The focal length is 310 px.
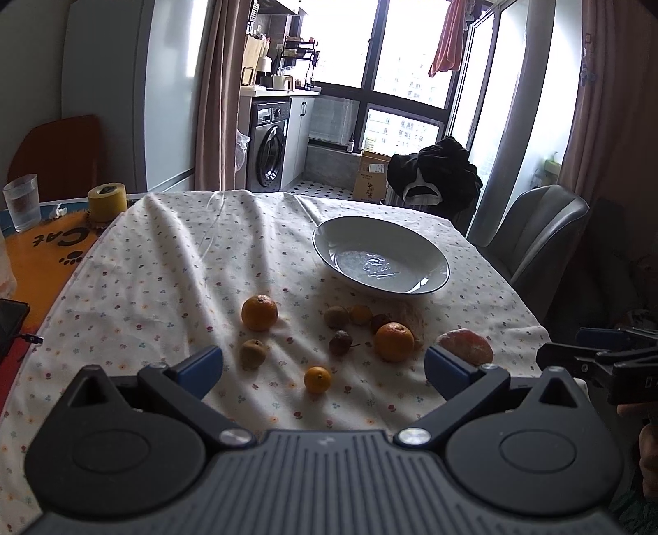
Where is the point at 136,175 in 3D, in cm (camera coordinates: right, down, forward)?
(-63.1, -33.3, 84.9)

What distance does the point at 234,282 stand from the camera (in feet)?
1.187

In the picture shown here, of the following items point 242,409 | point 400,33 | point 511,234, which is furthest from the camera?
point 400,33

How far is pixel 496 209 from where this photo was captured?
1.230 metres

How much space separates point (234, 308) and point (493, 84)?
6.435 ft

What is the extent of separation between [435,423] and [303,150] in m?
2.770

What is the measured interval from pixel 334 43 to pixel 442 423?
3.036 metres

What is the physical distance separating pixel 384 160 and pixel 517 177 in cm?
141.9

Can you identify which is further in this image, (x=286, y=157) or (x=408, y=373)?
(x=286, y=157)

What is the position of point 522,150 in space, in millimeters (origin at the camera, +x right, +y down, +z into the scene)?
(862, -541, 1046)

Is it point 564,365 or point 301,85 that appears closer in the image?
point 564,365

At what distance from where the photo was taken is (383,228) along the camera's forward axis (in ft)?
1.602

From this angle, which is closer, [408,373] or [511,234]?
[408,373]

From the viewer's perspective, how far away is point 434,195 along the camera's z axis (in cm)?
122.7

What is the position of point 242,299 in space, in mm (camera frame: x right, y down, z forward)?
(-93, 29, 339)

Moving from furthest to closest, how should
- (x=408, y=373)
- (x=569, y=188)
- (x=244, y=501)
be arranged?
(x=569, y=188) > (x=408, y=373) > (x=244, y=501)

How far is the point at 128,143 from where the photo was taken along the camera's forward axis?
0.792m

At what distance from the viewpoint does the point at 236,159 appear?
1470mm

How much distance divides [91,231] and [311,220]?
39.6cm

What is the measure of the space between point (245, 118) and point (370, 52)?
61.82 inches

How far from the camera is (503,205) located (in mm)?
1200

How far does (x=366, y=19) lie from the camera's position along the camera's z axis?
2.003 meters

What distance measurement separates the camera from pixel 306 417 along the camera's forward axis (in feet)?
0.774
